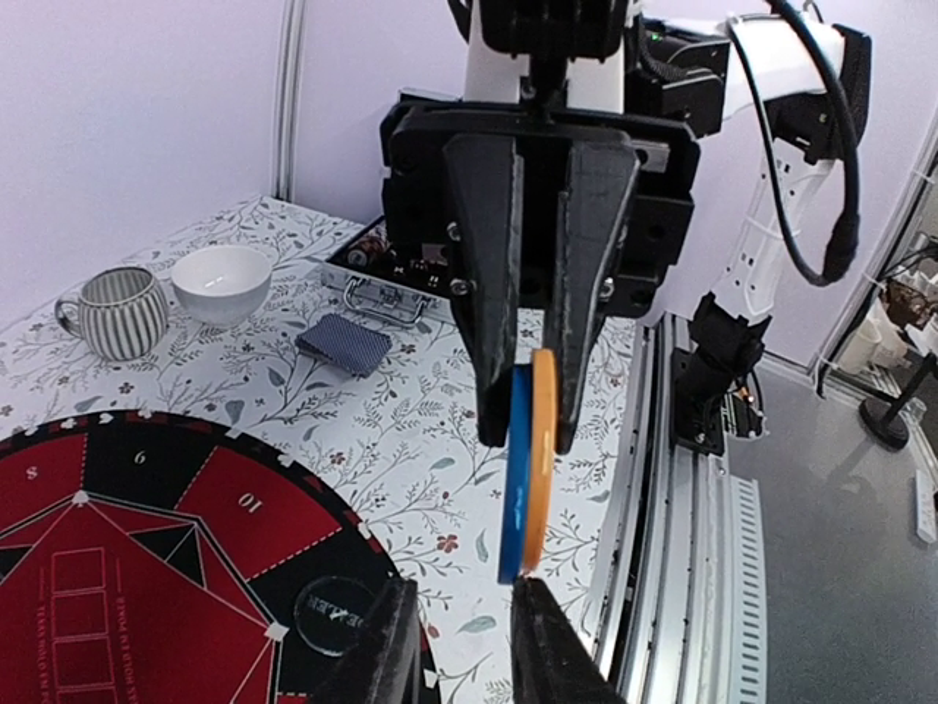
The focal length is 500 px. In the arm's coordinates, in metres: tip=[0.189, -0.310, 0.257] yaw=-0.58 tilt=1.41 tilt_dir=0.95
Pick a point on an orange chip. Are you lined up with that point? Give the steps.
Orange chip: at (545, 367)
Where the gripper would land if lowered straight down: (466, 598)
Error right in the image ≈ 0.009 m
Error up in the image ≈ 0.031 m
Image right, in the arm's axes = (cos(yaw), sin(yaw)) = (cos(-0.58), sin(-0.58)) = (0.836, -0.548)
Image up, in the arm's axes = (-sin(yaw), cos(yaw)) = (0.548, 0.836)
Move = error right · image right + error up · image up = 0.009 · (0.836, -0.548) + 0.031 · (0.548, 0.836) = (0.025, 0.021) m
Target = tip + move = (0.189, -0.310) + (0.025, 0.021) = (0.214, -0.289) m
Distance to move = √(0.025² + 0.021²) = 0.033 m
Lined up (within 0.02 m)? 0.033 ≥ 0.02, so no
